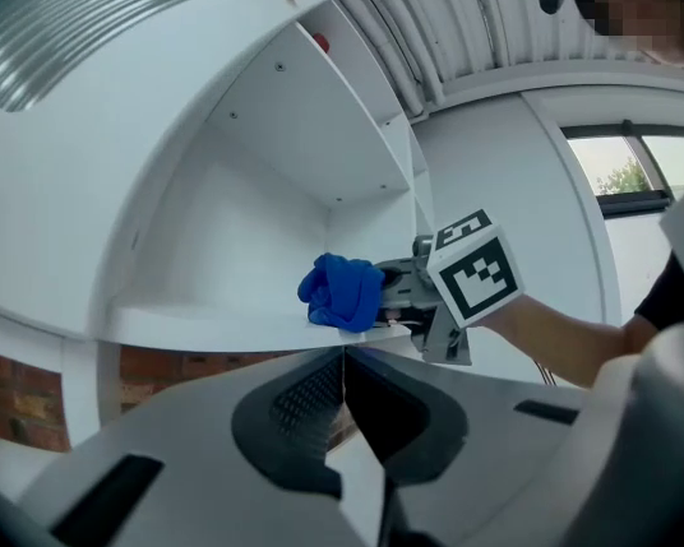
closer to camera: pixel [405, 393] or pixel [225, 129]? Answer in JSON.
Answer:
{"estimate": "pixel [405, 393]"}
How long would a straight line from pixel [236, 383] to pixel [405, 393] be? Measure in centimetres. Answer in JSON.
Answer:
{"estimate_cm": 6.5}
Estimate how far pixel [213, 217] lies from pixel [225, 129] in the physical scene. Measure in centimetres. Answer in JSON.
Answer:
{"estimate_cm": 17.2}
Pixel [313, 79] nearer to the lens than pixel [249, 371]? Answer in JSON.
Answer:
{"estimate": false}
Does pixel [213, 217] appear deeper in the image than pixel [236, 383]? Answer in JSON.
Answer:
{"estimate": true}
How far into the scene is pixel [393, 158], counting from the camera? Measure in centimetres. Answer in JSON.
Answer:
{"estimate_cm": 32.6}
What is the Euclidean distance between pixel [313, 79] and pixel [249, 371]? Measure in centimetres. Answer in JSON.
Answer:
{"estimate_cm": 32.6}
